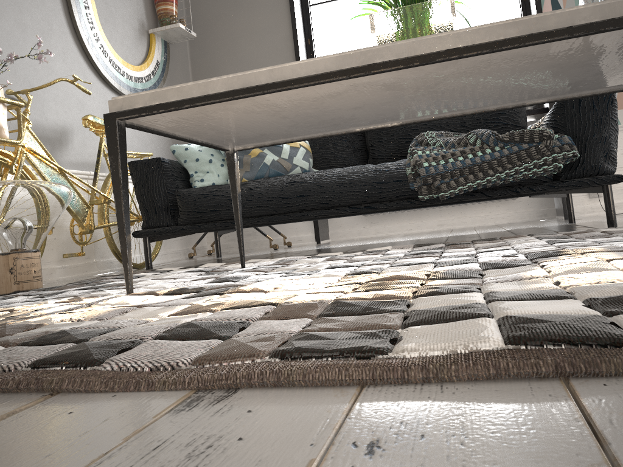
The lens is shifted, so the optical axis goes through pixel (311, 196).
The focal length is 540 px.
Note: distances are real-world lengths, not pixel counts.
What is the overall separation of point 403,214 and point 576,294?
145 inches

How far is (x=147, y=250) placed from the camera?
2.75m

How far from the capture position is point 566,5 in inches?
148

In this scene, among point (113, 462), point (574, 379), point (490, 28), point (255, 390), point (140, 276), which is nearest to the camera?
point (113, 462)

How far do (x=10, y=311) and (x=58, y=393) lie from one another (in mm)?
835

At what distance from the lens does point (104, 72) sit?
11.0 feet

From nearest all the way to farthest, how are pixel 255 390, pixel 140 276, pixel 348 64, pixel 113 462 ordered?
pixel 113 462
pixel 255 390
pixel 348 64
pixel 140 276

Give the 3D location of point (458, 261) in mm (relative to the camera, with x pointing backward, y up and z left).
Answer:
(-1226, -148, -335)

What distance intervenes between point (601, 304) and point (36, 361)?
62cm

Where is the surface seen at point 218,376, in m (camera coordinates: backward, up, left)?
(-0.50, -0.17, 0.09)

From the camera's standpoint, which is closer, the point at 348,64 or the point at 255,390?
the point at 255,390

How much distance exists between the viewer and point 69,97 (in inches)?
121

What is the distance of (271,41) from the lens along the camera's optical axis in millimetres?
4369

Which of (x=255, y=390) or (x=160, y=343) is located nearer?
(x=255, y=390)

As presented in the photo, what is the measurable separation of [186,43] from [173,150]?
6.59ft

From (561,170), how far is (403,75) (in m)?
1.25

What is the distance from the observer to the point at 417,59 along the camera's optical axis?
1.11 m

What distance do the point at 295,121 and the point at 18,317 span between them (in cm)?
90

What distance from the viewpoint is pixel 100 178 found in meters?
3.23

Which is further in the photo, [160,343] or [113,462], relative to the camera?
[160,343]

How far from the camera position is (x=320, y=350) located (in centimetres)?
51

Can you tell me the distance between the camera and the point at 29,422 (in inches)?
17.9

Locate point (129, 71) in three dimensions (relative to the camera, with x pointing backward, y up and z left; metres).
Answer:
(-3.62, 0.84, 1.23)
